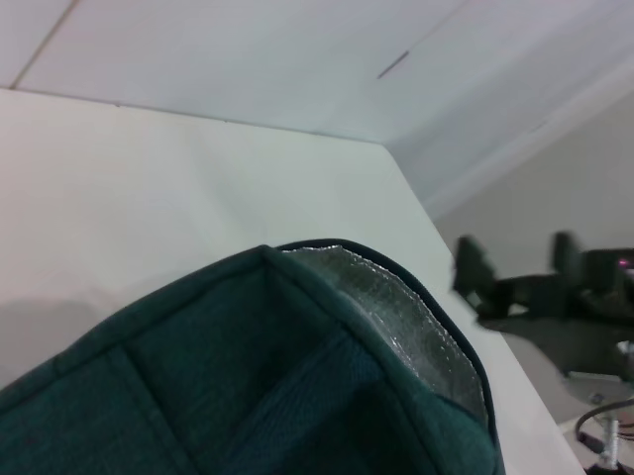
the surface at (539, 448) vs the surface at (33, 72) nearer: the surface at (33, 72)
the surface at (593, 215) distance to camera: 57 in
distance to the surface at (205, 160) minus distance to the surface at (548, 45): -12 in
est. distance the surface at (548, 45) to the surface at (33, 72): 27 in
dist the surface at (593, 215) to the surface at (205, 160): 47 in
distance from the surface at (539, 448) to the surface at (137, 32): 25 in
